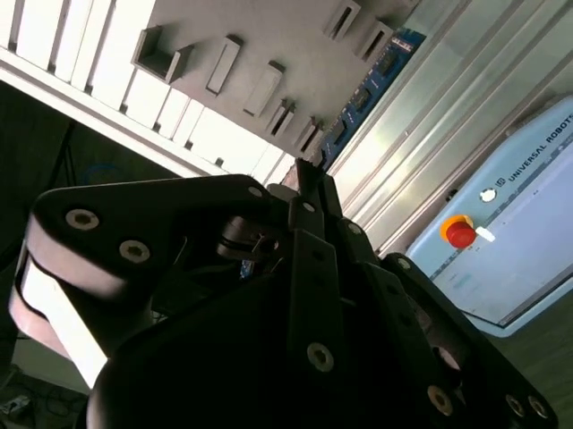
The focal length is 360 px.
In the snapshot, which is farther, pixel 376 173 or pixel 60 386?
pixel 60 386

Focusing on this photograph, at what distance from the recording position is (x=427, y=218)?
442mm

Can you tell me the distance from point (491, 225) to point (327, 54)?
265 mm

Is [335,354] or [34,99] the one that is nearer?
[335,354]

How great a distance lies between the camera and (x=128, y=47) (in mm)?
356

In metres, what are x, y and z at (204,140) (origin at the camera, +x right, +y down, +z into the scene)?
(-0.092, -0.081, 0.405)

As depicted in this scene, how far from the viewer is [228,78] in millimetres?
361

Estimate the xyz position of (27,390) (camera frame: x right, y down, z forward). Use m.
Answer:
(-1.568, 1.087, 2.131)

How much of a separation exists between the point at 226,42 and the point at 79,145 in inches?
46.18

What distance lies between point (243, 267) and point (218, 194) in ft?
0.084

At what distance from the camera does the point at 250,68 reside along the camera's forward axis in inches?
13.96

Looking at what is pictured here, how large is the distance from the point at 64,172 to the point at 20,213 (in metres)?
0.365

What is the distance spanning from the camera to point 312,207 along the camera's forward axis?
0.127 metres

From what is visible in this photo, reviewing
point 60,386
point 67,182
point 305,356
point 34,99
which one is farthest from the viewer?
point 60,386

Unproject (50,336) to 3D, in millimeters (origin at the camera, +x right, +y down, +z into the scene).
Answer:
(-58, 31, 86)

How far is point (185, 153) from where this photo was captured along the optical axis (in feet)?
1.357

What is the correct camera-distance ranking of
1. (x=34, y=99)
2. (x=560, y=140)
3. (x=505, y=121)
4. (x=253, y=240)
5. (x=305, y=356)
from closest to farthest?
(x=305, y=356), (x=253, y=240), (x=560, y=140), (x=505, y=121), (x=34, y=99)

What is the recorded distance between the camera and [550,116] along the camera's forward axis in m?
0.331

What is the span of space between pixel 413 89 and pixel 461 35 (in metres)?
0.063

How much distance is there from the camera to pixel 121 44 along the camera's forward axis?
0.354 m

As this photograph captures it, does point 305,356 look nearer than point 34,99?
Yes

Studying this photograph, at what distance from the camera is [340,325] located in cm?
7.7

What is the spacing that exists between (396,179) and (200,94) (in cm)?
23.9
